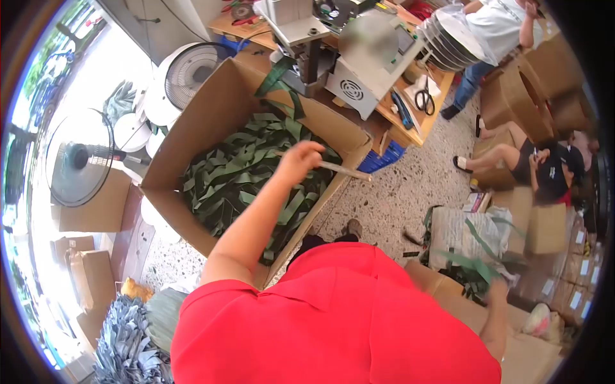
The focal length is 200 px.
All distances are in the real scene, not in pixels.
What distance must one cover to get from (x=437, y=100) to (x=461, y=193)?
1.22 metres

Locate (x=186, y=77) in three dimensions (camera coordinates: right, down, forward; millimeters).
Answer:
(-579, -576, 686)

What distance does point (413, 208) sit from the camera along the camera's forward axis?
1345 mm

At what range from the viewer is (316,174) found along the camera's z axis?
2.911 ft

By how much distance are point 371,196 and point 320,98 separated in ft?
2.96

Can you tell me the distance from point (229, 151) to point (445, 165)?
1641mm

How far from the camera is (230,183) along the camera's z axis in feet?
2.39

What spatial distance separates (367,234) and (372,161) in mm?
611

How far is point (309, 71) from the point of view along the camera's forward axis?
36.7 cm

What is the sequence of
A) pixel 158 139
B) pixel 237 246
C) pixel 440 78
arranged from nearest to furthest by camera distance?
pixel 237 246 < pixel 440 78 < pixel 158 139

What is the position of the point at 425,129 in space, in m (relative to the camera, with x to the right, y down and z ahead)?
(0.421, -0.242, 0.589)

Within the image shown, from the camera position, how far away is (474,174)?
1.28 meters

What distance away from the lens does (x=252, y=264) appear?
1.138 feet

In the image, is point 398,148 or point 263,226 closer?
point 263,226

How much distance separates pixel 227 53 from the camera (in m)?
0.78

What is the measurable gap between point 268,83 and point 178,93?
0.50 metres

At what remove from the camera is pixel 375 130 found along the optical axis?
69.5 centimetres

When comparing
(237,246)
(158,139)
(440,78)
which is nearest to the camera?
(237,246)

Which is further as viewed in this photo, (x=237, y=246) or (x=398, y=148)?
(x=398, y=148)

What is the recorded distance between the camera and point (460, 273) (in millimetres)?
1041

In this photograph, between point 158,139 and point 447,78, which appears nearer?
point 447,78

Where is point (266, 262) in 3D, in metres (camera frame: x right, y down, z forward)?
(-0.164, 0.262, 0.756)

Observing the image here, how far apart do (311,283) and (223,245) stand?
0.623 feet
